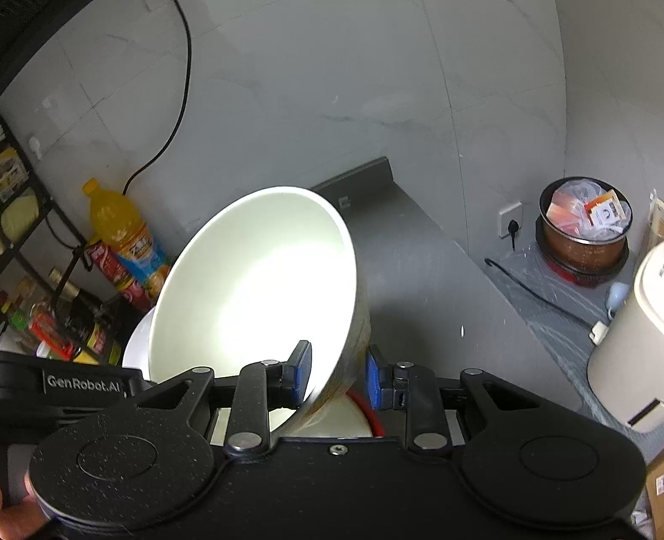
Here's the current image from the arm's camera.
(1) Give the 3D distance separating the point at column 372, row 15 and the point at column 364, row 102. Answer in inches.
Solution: 6.2
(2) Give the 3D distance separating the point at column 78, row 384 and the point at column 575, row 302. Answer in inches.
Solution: 28.4
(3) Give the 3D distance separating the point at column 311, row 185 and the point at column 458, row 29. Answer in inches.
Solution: 16.2
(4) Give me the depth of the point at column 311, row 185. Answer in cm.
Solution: 55.1
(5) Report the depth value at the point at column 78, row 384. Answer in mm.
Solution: 89
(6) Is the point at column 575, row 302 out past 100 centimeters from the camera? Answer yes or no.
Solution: No.
